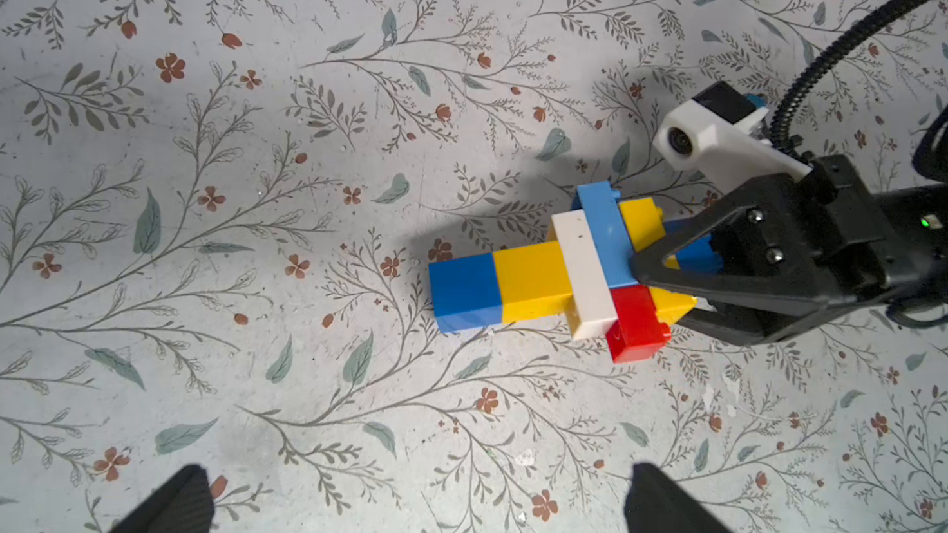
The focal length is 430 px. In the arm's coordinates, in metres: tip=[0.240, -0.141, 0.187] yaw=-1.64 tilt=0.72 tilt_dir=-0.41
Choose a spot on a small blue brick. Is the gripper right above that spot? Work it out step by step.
Small blue brick: at (465, 289)
Where the gripper would land: (332, 390)
Gap right in the picture ≈ 0.068 m
Gap up in the picture ≈ 0.054 m
Picture right, in the arm's axes = (cos(yaw), sin(yaw)) = (cos(-1.64), sin(-1.64)) = (-0.069, -0.998)
Picture up, in the arm's axes = (-sin(yaw), cos(yaw)) = (0.998, -0.069)
Move = gap right × picture right + gap up × picture up = 0.068 × (-0.069, -0.998) + 0.054 × (0.998, -0.069) = (0.049, -0.072) m
Goal = tip + move = (0.240, -0.141) + (0.049, -0.072) = (0.289, -0.213) m
Length of the move = √(0.049² + (-0.072)²) = 0.087 m
Lined up (within 0.02 m)? 0.087 ≥ 0.02, so no
